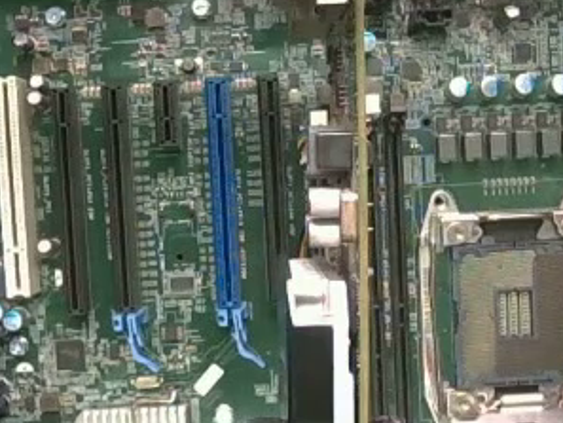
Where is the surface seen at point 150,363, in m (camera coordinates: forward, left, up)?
(0.291, 0.051, -0.059)

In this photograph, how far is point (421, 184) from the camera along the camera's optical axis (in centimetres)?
30.3

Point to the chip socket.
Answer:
(512,308)

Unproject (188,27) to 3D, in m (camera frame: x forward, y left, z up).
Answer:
(0.300, 0.037, 0.074)

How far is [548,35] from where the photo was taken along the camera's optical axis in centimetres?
30.2

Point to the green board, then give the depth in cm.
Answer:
(152, 300), 30.4 cm

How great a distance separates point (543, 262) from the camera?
30.3 centimetres

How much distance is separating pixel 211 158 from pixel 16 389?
125 mm

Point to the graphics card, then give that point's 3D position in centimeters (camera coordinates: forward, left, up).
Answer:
(319,357), at (13.0, -0.7, -2.5)

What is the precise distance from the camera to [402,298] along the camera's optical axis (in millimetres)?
303

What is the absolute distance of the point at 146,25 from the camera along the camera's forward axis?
29.9 centimetres

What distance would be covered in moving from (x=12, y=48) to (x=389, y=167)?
0.159 m

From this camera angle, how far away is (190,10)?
300 millimetres

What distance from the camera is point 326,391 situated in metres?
0.129

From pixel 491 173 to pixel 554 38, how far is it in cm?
6.0

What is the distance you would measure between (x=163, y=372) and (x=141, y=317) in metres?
0.027

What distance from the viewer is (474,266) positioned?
11.94 inches
